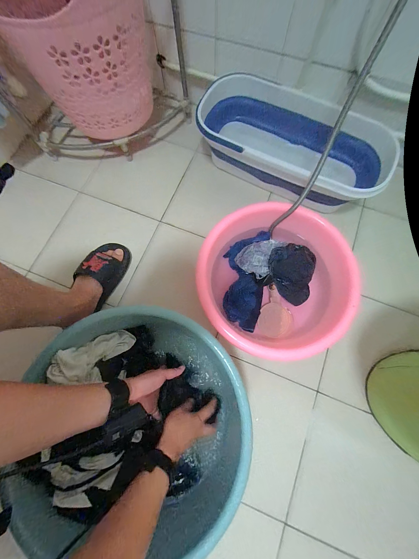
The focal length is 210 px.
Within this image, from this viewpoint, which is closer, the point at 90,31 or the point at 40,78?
the point at 90,31

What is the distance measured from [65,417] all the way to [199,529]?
0.31 m

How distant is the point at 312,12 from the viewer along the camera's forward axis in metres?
0.49

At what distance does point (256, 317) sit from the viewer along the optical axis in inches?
21.93

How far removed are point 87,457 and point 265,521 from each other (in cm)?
43.8

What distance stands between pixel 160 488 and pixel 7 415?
0.23m

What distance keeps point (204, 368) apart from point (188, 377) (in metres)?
0.04

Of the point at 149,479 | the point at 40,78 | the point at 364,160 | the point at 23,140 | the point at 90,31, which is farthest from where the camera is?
the point at 23,140

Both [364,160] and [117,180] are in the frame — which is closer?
[364,160]

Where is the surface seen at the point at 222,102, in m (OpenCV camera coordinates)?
(0.041, -0.527, 0.643)

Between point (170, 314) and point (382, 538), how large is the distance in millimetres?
696

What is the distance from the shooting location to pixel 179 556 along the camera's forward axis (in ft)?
1.16

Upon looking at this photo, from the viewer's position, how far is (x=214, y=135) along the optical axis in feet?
1.84

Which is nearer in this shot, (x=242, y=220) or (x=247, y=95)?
(x=242, y=220)

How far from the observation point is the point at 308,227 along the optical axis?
55.0cm

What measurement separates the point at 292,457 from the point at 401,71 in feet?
3.08

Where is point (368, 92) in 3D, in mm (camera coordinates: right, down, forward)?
(395, -463, 533)

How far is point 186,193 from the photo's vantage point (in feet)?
2.82

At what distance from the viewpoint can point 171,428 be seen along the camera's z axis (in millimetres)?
402

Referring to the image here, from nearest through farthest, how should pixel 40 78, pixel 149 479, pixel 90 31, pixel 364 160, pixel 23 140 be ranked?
pixel 149 479 < pixel 90 31 < pixel 40 78 < pixel 364 160 < pixel 23 140

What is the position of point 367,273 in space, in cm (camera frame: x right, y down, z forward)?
(52.0, -2.0, 70.4)

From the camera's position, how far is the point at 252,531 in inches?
19.58

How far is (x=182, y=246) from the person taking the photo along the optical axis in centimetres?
68.5
